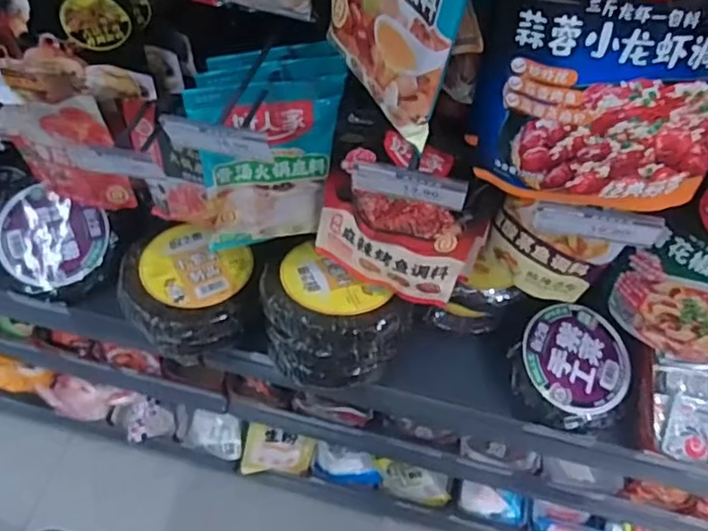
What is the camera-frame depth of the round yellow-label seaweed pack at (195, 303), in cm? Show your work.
Edges: (116, 290), (257, 290)
True size across the line of sight: about 20.6 cm
Size in pixels = 257 - 116 = 141 px
Focal length: about 620 px
Distance = focal length * true size / size in pixels = 620 * 20.6 / 141 = 90.6 cm
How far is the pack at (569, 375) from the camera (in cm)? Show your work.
Edges: (569, 303), (569, 431)
True size across the line of sight: about 19.4 cm
Size in pixels = 431 - 303 = 128 px
Distance = focal length * true size / size in pixels = 620 * 19.4 / 128 = 94.0 cm
